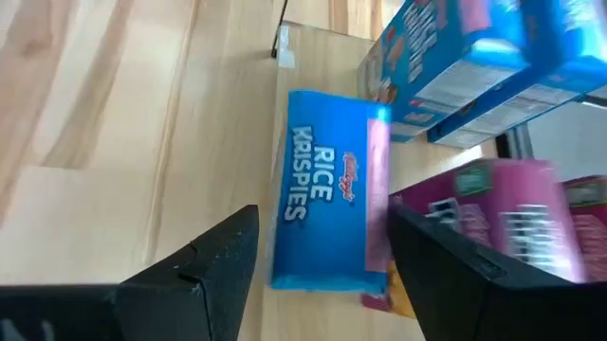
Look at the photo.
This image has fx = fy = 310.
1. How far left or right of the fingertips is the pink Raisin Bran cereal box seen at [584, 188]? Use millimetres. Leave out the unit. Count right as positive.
132
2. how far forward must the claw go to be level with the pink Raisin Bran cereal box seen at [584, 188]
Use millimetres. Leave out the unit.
45
